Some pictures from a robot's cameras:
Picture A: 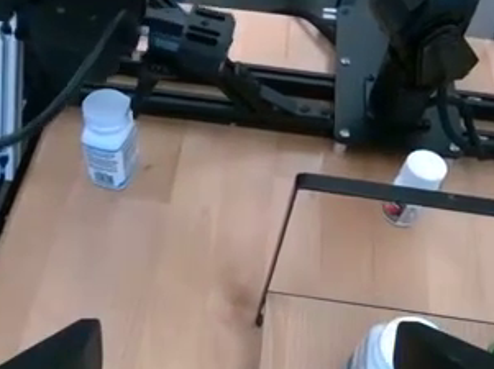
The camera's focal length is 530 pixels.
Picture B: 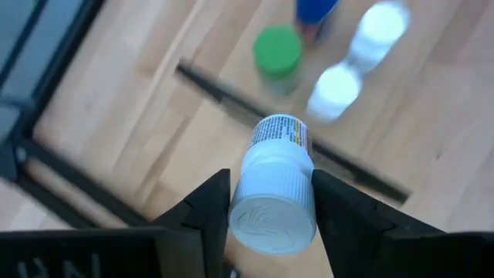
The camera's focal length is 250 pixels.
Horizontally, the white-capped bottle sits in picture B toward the right.
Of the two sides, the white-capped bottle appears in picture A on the left.
